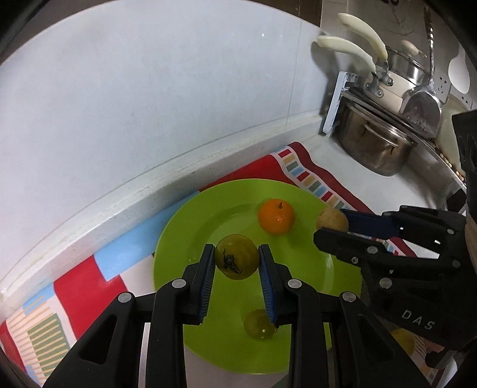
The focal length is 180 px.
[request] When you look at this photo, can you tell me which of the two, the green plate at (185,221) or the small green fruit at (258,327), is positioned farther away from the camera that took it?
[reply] The green plate.
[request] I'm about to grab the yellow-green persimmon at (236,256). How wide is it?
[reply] Approx. 1.1 inches.
